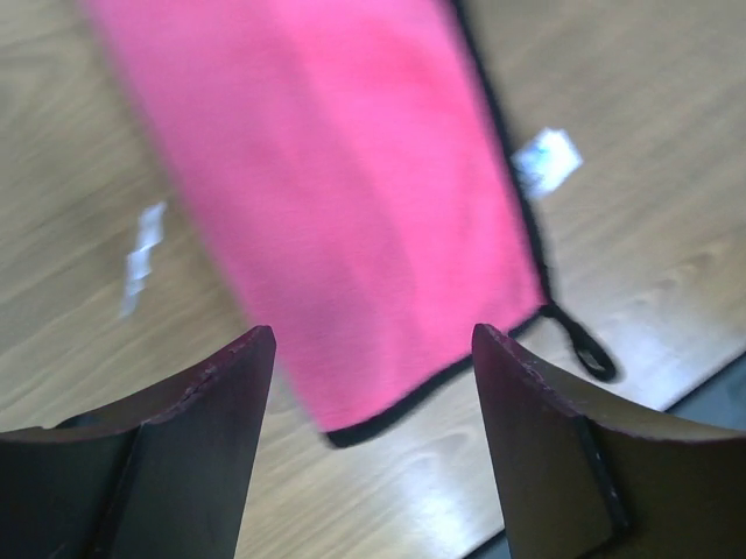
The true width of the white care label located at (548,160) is 0.033 metres.
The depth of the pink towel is 0.196 metres.
